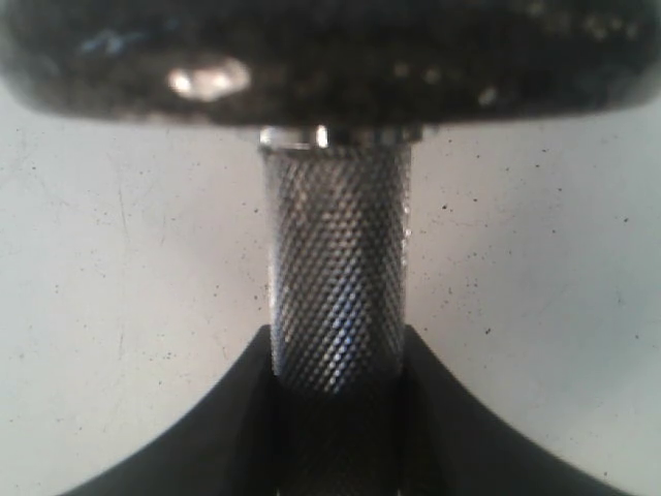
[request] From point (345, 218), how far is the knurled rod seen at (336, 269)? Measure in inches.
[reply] around 0.3 in
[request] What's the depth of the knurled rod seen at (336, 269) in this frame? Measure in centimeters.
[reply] around 8.2 cm
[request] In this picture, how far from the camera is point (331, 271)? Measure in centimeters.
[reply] around 8.2 cm
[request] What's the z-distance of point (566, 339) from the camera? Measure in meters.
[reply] around 0.168 m
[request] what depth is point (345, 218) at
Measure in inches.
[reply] around 3.1 in
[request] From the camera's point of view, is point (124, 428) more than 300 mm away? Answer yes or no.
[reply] no
